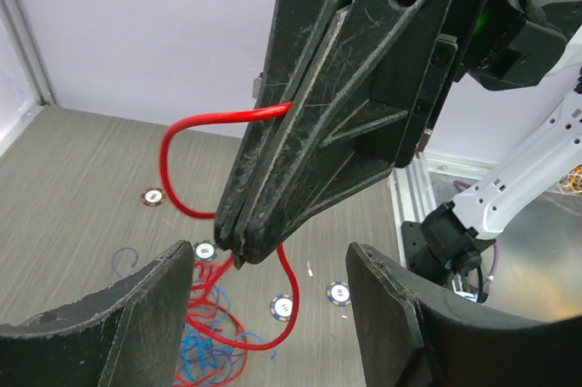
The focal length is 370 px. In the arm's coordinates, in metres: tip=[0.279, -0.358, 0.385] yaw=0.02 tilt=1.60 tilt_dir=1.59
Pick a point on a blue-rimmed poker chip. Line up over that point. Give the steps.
Blue-rimmed poker chip: at (206, 250)
Spot straight below the gripper: (274, 249)
Offset right in the image ≈ -0.072 m
Offset up in the image ≈ 0.242 m
Image right, in the arm's axes = (cos(yaw), sin(yaw)) = (cos(0.02), sin(0.02)) = (1.000, 0.020)
Image up, in the arm's axes = (-sin(yaw), cos(yaw)) = (-0.020, 1.000)
Move = offset right * image right + offset up * image up = -0.072 * (1.000, 0.020) + 0.242 * (-0.020, 1.000) = (-0.077, 0.241) m
New position = tip + move = (0.279, -0.358) + (-0.077, 0.241) = (0.202, -0.117) m
Length of the move = sqrt((-0.077)^2 + 0.241^2) = 0.253 m
Lined up before moving (within 0.02 m)? 0.253 >= 0.02, so no
